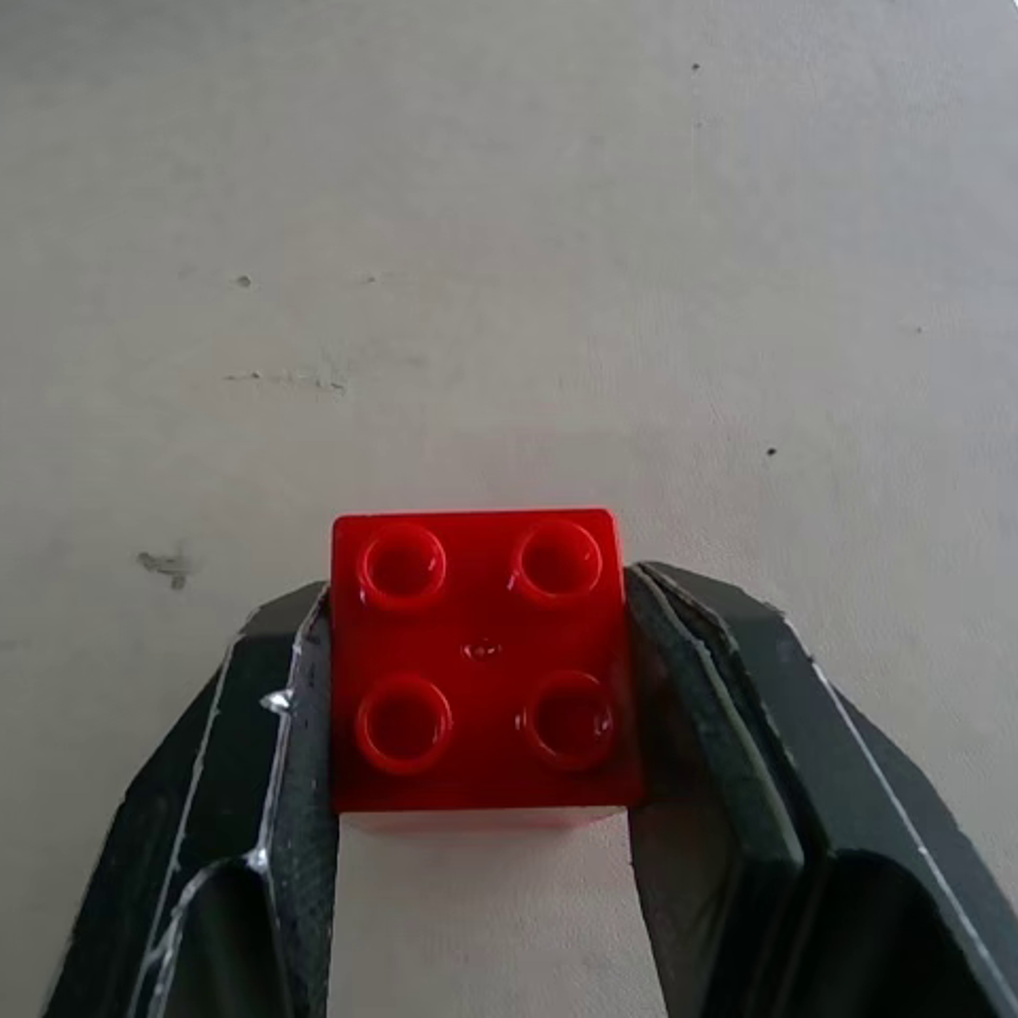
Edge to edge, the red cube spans 3.0 cm.
